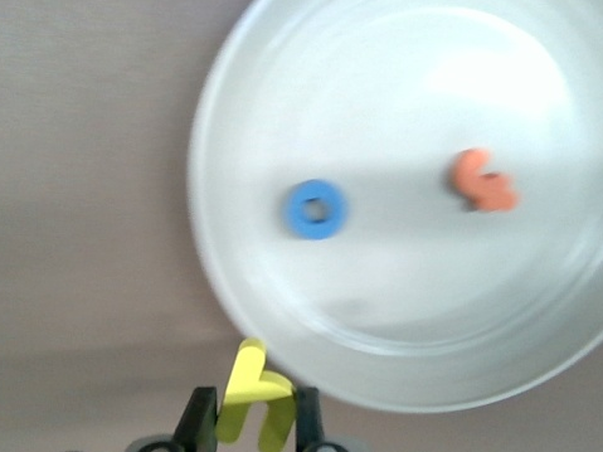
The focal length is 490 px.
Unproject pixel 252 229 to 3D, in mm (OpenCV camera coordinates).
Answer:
(-21, 2, 204)

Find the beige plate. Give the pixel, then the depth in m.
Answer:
[263, 113], 0.195 m

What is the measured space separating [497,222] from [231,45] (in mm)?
135

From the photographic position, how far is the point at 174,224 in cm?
21.2

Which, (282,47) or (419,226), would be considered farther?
(419,226)

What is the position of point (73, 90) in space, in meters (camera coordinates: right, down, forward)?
(-0.093, -0.055, 0.197)

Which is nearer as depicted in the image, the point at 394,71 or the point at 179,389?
the point at 394,71

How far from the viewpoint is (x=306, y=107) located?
0.656 ft

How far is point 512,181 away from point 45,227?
20.4 centimetres

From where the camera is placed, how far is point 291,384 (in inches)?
5.90

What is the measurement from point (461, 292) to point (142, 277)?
0.144 m

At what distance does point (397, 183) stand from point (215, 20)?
100 mm

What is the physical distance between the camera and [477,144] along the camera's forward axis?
0.210 metres

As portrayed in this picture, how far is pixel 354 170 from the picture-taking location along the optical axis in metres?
0.208

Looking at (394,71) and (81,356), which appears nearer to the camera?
(394,71)

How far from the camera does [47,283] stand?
0.213 metres

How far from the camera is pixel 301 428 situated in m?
0.130

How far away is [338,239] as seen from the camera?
214 millimetres
